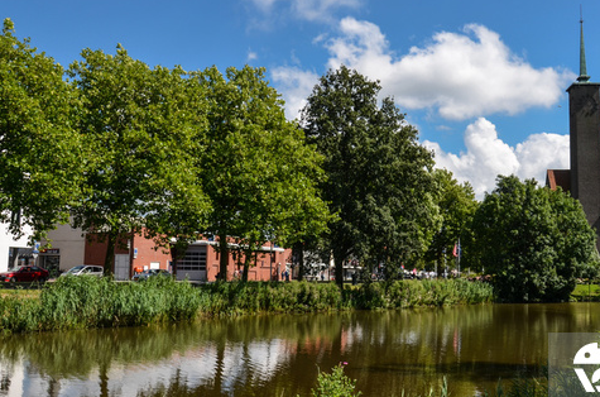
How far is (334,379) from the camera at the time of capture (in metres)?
8.48

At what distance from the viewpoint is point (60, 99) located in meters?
24.3

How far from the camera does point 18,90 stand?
22.5 m

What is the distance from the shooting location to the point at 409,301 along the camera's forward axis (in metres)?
38.4

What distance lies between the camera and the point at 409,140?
3730cm

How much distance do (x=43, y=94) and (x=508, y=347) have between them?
65.5ft

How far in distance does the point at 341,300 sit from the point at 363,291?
2.48 m

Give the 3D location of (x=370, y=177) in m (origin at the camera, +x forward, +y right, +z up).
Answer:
(35.80, 4.39, 1.29)

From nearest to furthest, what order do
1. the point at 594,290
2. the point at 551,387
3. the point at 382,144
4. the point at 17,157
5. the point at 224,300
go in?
the point at 551,387
the point at 17,157
the point at 224,300
the point at 382,144
the point at 594,290

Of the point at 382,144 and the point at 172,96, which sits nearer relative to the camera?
the point at 172,96

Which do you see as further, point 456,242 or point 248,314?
point 456,242

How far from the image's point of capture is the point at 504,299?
152 ft

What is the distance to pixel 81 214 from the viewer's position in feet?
92.1

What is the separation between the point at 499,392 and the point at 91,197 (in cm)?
2246

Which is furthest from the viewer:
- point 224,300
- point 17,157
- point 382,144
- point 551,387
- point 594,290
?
point 594,290

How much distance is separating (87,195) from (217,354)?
11.8 metres

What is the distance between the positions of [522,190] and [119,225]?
3302cm

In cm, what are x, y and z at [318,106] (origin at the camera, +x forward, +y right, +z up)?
(3743, 125, 589)

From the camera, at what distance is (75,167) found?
78.9ft

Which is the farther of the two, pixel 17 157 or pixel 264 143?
pixel 264 143

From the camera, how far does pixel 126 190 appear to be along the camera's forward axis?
90.7 ft

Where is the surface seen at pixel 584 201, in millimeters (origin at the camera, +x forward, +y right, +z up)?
(69333, 34988, -405)

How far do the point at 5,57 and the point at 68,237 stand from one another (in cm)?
3594
